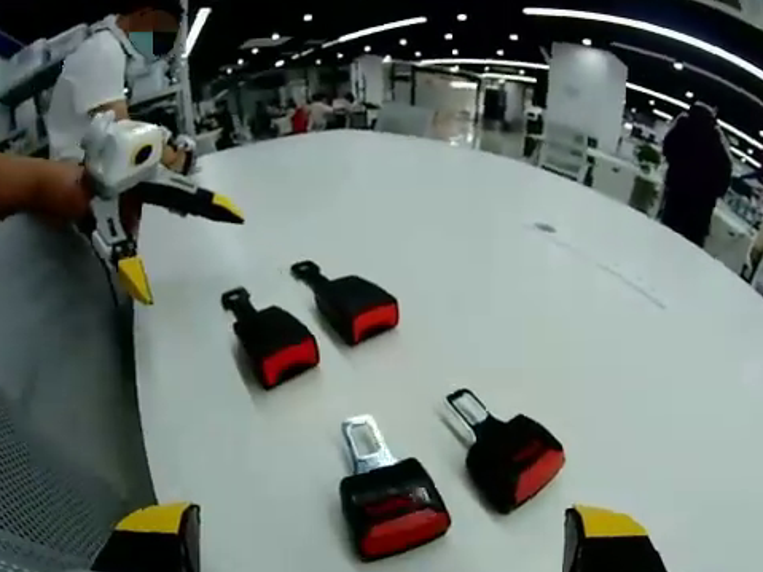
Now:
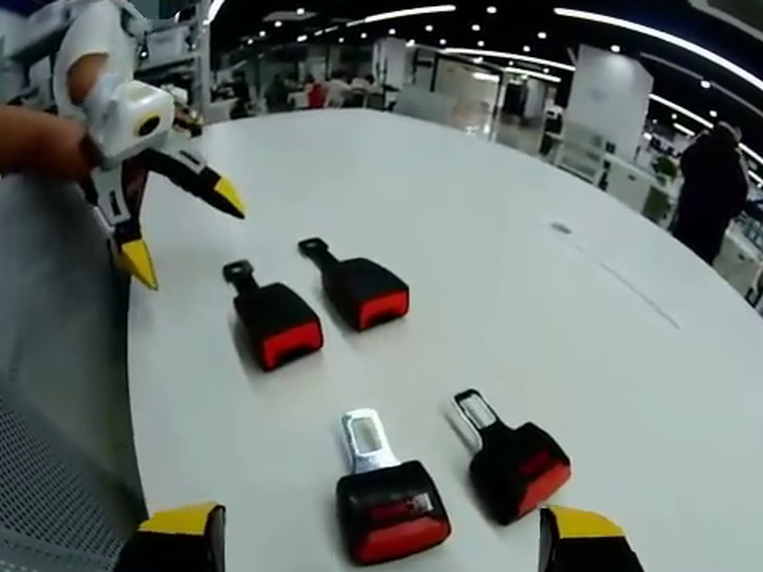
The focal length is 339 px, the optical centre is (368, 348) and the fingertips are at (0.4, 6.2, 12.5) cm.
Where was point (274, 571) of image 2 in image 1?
[285, 570]
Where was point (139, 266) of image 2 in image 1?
[136, 284]
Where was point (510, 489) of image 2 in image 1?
[506, 479]
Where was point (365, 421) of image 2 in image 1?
[363, 426]
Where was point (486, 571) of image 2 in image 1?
[489, 559]
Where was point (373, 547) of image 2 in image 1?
[377, 541]
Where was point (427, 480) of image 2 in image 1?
[424, 475]
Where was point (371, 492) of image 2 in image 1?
[371, 491]
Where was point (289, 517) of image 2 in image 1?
[296, 519]
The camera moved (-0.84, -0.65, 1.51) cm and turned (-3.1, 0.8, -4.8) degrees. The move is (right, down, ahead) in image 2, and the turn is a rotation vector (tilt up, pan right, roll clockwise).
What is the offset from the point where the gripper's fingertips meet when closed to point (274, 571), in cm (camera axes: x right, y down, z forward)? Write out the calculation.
Match in image 1: (285, 570)
Lens distortion: noticeable, but triangulation still works here
With the camera's turn undone = (285, 570) rotated by (3.1, -0.8, 4.8) degrees = (266, 538)
Shift in y = 538 - 571 = -33 px
Pixels from centre = 538 - 348 = 190 px
Depth = (focal length * move down - pixels from centre * move ahead) / shift = (339 * (-0.65) - 190 * 1.51) / (-33) = (-220.35 - 286.9) / (-33) = -507.25 / (-33) = 15.4 cm
Right of the camera ~ -5.2 cm
Down from the camera ~ 12.4 cm
From the fingertips = (right, down, depth) - fingertips = (-5.2, 12.4, 15.4) - (0.4, 6.2, 12.5) = (-5.6, 6.2, 2.9) cm
If I closed now, would that point be between the fingertips? no
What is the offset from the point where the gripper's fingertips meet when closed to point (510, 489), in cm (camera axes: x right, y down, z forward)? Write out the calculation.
Match in image 1: (506, 479)
Lens distortion: too large to triangulate
Estimated depth ~ 16.6 cm
Right of the camera ~ 7.9 cm
Down from the camera ~ 7.9 cm
From the fingertips = (right, down, depth) - fingertips = (7.9, 7.9, 16.6) - (0.4, 6.2, 12.5) = (7.5, 1.7, 4.1) cm
If I closed now, would that point be between the fingertips? no
